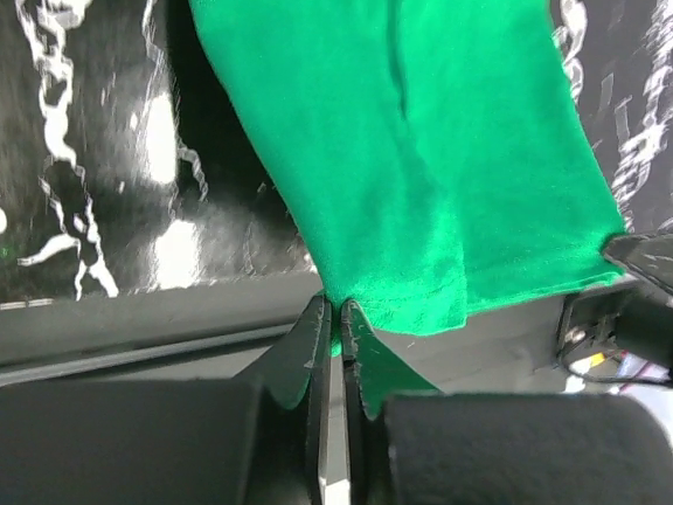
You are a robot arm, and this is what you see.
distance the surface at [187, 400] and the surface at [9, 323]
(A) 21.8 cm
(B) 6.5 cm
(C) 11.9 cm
A
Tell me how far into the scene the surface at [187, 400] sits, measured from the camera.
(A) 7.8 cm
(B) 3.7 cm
B
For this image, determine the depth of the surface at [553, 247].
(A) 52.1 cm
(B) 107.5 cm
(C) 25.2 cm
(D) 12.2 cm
C
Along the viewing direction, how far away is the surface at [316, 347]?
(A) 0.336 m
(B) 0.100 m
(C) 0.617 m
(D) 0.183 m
B
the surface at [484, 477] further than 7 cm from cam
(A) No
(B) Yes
A
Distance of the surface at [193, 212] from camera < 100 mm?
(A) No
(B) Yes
A
